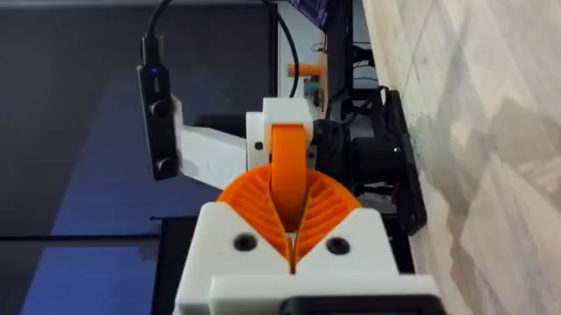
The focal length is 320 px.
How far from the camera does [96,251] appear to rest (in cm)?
230.7

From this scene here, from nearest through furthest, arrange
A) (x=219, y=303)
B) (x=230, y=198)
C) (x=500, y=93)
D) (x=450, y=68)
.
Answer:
(x=219, y=303), (x=230, y=198), (x=500, y=93), (x=450, y=68)

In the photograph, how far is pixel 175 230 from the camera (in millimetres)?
1788

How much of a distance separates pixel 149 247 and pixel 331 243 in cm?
251.7

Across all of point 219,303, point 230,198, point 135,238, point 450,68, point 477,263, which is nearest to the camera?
point 219,303

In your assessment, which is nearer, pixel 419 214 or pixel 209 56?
pixel 419 214

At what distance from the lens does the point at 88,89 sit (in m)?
2.568

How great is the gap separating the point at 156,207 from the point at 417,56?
7.698 feet

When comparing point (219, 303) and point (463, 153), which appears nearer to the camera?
point (219, 303)

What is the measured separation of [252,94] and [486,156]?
2.265m

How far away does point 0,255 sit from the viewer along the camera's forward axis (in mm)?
2285

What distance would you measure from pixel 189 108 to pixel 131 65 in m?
0.694

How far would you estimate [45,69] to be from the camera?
2.599m

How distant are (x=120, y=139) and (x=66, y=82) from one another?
0.677 metres

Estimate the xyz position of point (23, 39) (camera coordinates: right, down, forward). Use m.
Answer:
(-2.171, -0.945, 2.661)

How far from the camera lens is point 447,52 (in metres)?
0.314

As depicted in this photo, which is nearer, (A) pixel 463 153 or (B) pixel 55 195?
(A) pixel 463 153

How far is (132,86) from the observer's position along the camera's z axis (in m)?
2.590

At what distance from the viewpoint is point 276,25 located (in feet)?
8.210

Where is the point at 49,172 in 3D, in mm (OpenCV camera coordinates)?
(-1773, 151, 2417)

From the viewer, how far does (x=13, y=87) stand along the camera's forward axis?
2561 millimetres

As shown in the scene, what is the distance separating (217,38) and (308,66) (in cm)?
89.7

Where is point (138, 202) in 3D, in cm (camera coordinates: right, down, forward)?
(-108.2, 37.2, 238.8)
